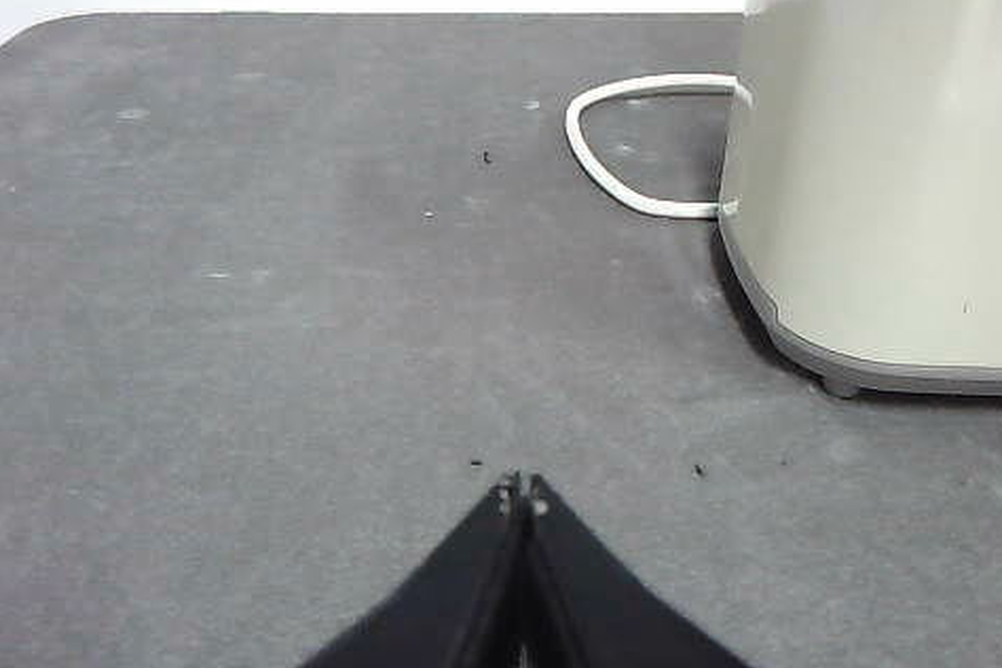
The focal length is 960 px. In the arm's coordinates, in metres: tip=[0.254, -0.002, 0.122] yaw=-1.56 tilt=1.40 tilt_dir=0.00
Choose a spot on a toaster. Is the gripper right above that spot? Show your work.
Toaster: pixel (971, 123)
Where the gripper would land: below the picture
Error right in the picture: about 0.129 m
Error up in the picture: about 0.163 m
Picture right, in the arm's axes = (cos(yaw), sin(yaw)) = (cos(-1.56), sin(-1.56)) = (0.011, -1.000)
Picture up, in the arm's axes = (-sin(yaw), cos(yaw)) = (1.000, 0.011)
Move = error right * picture right + error up * picture up = 0.129 * (0.011, -1.000) + 0.163 * (1.000, 0.011) = (0.164, -0.127) m
Target = tip + move = (0.254, -0.002) + (0.164, -0.127) = (0.418, -0.129) m
Length of the move = sqrt(0.164^2 + (-0.127)^2) = 0.207 m
Lined up (within 0.02 m)? 0.207 >= 0.02, so no
